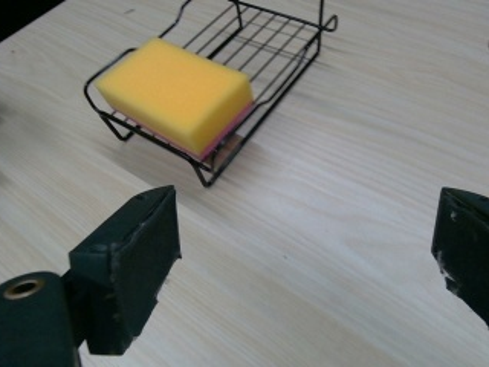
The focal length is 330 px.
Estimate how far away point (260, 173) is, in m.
0.284
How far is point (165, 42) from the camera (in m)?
0.275
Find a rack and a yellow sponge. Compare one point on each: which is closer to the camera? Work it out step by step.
Rack: pixel (257, 40), depth ~ 37.5 cm
Yellow sponge: pixel (174, 90), depth ~ 24.5 cm
Comparison: 24.5 < 37.5
Closer: yellow sponge
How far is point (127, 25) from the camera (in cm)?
41.8
